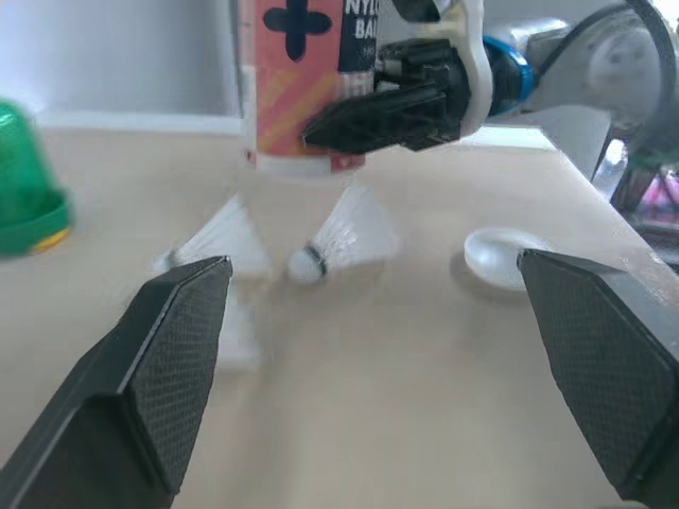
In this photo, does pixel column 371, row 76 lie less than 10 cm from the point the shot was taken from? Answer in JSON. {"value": false}
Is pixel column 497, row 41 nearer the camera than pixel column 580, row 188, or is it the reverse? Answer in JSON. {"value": "pixel column 497, row 41"}
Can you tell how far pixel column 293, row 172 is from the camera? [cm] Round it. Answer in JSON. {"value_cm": 24}
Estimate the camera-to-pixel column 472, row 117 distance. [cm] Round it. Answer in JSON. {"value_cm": 25}
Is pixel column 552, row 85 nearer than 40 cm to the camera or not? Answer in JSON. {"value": true}
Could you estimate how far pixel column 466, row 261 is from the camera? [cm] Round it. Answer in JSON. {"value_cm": 33}
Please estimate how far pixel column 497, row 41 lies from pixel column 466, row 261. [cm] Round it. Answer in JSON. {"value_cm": 15}
